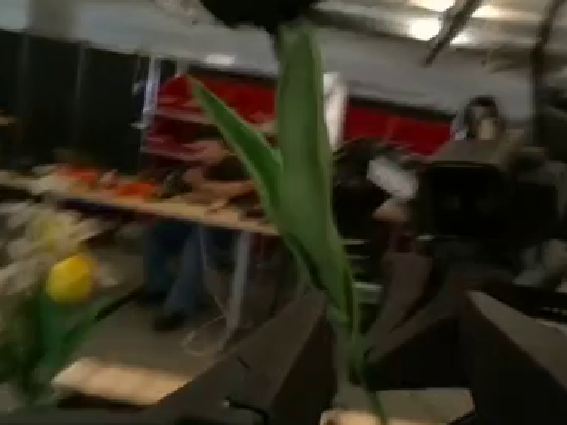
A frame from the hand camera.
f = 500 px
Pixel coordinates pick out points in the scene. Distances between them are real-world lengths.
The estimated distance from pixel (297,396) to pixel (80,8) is 4.94 m.
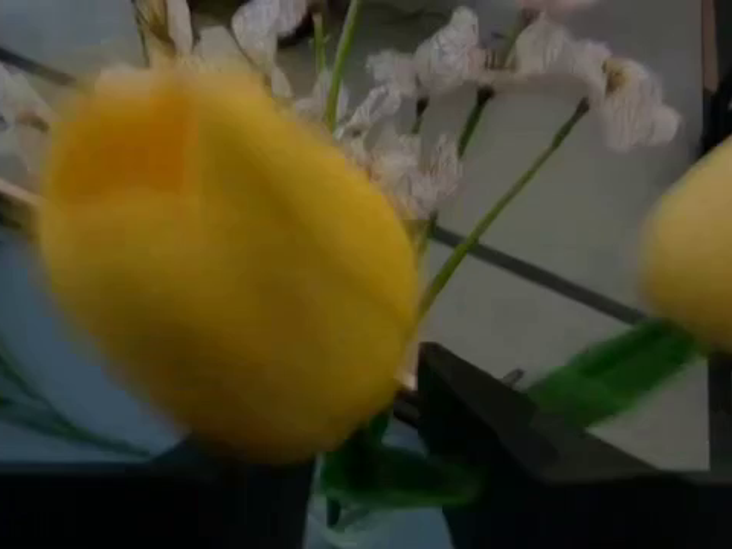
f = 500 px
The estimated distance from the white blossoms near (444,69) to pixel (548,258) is 1.75 m.
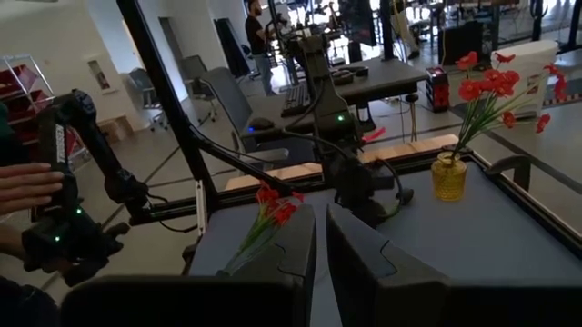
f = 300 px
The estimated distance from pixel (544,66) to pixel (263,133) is 2.56 m.
